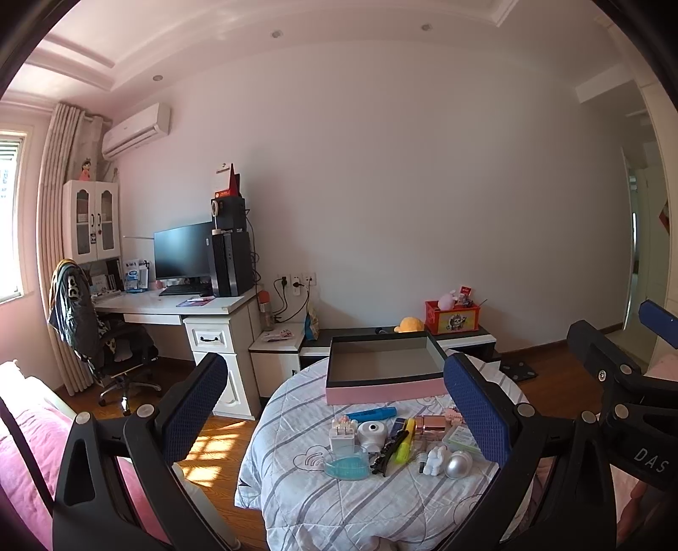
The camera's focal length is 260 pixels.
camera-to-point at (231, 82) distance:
1.5 m.
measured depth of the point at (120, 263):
1.8 m.
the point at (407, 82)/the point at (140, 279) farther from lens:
The point at (140, 279).
